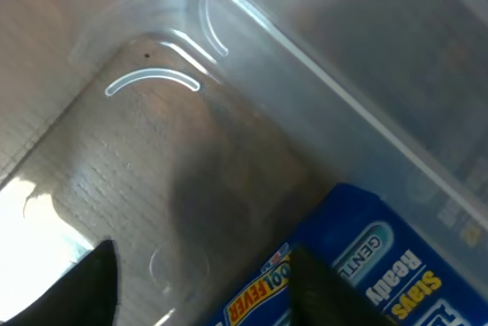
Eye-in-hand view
**Question:** how much do we translate the arm in the plane normal to the approach direction to target the container at (189,74)
A. left by 0.005 m, down by 0.037 m
B. left by 0.005 m, up by 0.037 m
**Answer:** B.

**Question:** By how much should the gripper move forward to bring its tips level with the container at (189,74)?
A. 0.019 m
B. 0.052 m
C. 0.031 m
**Answer:** B.

